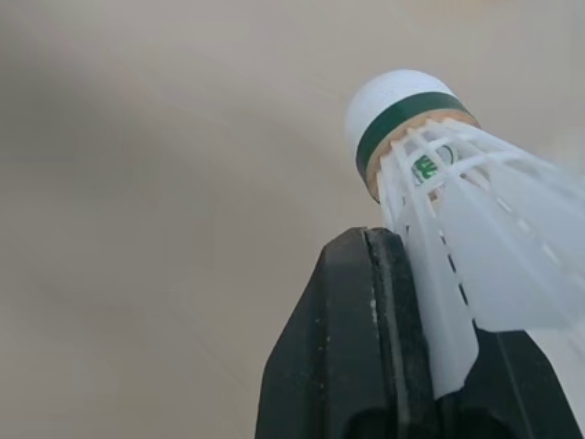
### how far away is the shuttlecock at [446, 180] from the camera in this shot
Estimated at 3.3in.

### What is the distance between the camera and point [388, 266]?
That's 2.8in.

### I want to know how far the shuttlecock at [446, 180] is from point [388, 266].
Somewhere around 0.8in.

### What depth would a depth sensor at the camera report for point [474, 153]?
It's 3.6in away.

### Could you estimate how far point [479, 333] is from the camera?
It's roughly 2.5in from the lens.

